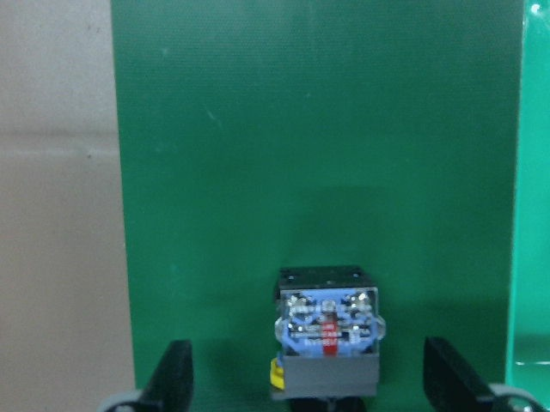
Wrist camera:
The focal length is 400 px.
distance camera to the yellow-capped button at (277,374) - 5.8 in.
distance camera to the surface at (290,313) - 5.5 in.
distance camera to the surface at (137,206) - 5.9 in.
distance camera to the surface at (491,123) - 5.7 in.
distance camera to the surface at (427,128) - 5.8 in.
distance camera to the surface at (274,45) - 5.7 in.
